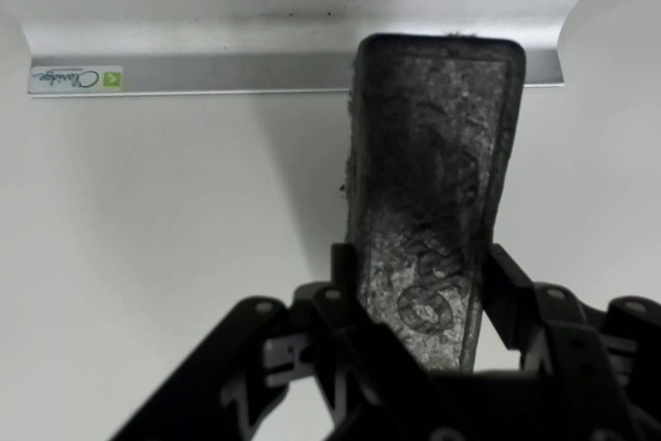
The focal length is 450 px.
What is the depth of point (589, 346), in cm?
9.5
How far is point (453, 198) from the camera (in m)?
0.141
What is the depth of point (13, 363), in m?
0.225
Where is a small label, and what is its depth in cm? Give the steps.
Location: (52, 78)
Opposite edges: (29, 79), (122, 79)
Size in the image = 122 - 29 = 93 px
Physical size: about 5.3 cm
Depth = focal length * physical size / size in the image = 450 * 5.3 / 93 = 25.6 cm
